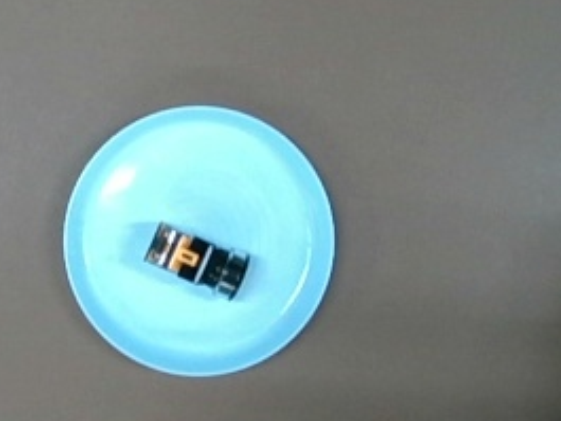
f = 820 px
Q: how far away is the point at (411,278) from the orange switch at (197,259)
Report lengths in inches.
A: Around 6.1 in.
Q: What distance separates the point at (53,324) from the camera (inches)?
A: The camera is 22.4 in from the point at (53,324).
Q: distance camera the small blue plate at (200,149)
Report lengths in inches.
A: 22.6 in from the camera.
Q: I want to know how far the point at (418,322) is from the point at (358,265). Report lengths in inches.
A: I get 2.3 in.
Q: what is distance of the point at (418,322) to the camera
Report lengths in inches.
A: Estimated at 23.5 in.
